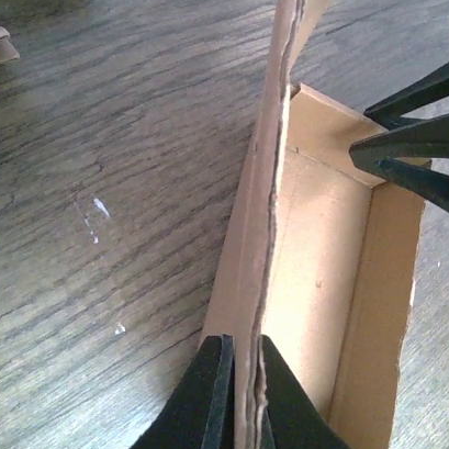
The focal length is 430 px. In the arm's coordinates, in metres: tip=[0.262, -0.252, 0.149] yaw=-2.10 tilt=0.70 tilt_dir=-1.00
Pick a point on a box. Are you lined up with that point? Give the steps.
Box: pixel (314, 276)
Spot straight below the gripper: (141, 315)
Error right in the image ~ 0.102 m
Error up in the image ~ 0.020 m
Image right, in the arm's axes = (cos(yaw), sin(yaw)) = (cos(-2.10), sin(-2.10)) = (-0.505, -0.863)
Image up, in the arm's axes = (-sin(yaw), cos(yaw)) = (0.863, -0.505)
Move = error right * image right + error up * image up = 0.102 * (-0.505, -0.863) + 0.020 * (0.863, -0.505) = (-0.034, -0.098) m
Target = tip + move = (0.262, -0.252) + (-0.034, -0.098) = (0.228, -0.350) m
Length of the move = sqrt((-0.034)**2 + (-0.098)**2) = 0.104 m
Lined up (within 0.02 m)? 0.104 >= 0.02, so no
